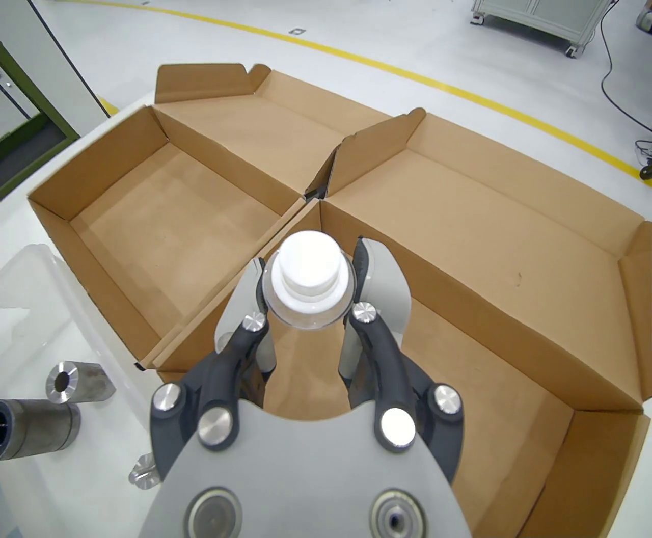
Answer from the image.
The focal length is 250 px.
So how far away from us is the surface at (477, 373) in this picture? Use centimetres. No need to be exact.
about 23 centimetres

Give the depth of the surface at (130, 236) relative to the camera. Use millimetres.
about 333 millimetres

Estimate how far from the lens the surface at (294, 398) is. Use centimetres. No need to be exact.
about 23 centimetres

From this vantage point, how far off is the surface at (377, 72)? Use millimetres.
about 1613 millimetres

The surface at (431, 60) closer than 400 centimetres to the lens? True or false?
true

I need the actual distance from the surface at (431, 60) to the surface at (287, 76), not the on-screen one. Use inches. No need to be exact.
about 74 inches

